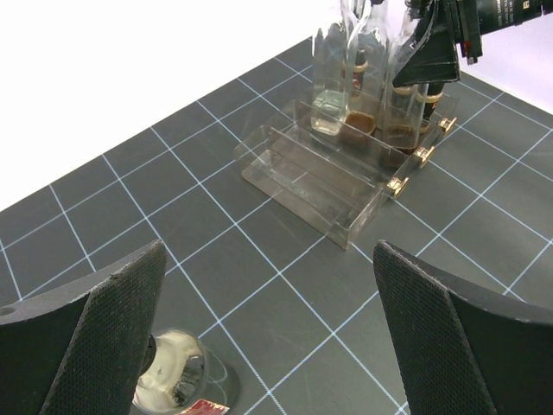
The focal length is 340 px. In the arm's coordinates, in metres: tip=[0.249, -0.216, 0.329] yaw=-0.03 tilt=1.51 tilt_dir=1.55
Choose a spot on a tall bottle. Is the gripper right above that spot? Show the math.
Tall bottle: at (369, 39)
Spot straight below the gripper: (297, 378)
Offset right in the image ≈ 0.118 m
Offset up in the image ≈ 0.371 m
Image right, in the arm's axes = (cos(yaw), sin(yaw)) = (cos(-0.03), sin(-0.03)) = (1.000, -0.030)
Image up, in the arm's axes = (-sin(yaw), cos(yaw)) = (0.030, 1.000)
Move = offset right · image right + offset up · image up = 0.118 · (1.000, -0.030) + 0.371 · (0.030, 1.000) = (0.129, 0.367) m
Goal = tip + move = (0.249, -0.216) + (0.129, 0.367) = (0.378, 0.151) m
Length of the move = √(0.129² + 0.367²) = 0.389 m
Lined up (within 0.02 m)? 0.389 ≥ 0.02, so no
